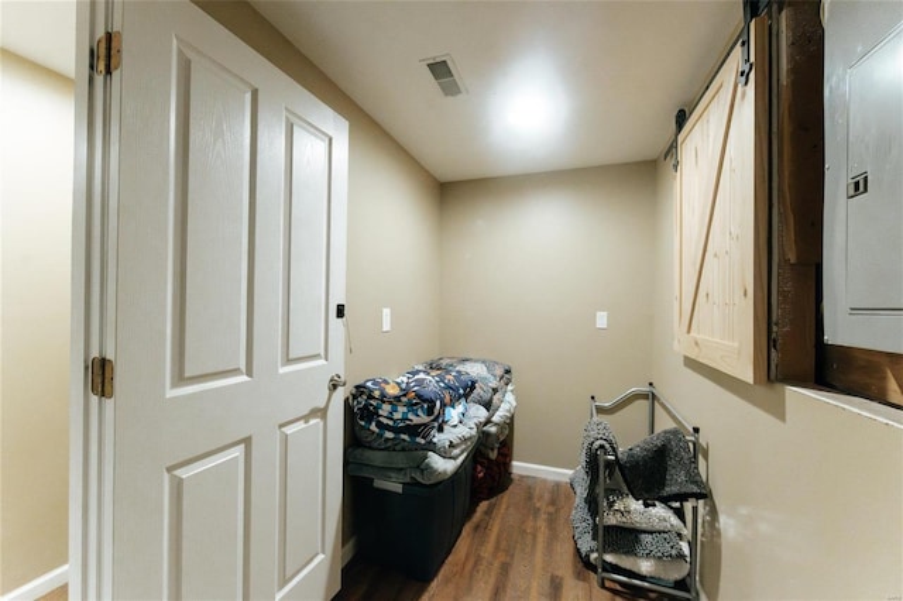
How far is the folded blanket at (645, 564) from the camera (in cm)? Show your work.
Edges: (604, 561), (689, 555)
True size ≈ 39.3 cm
Size in the image = √((689 − 604)² + (561 − 555)²) = 85 px
Focal length ≈ 360 px
Distance from the camera = focal length × true size / size in the image = 360 × 39.3 / 85 = 166.4 cm
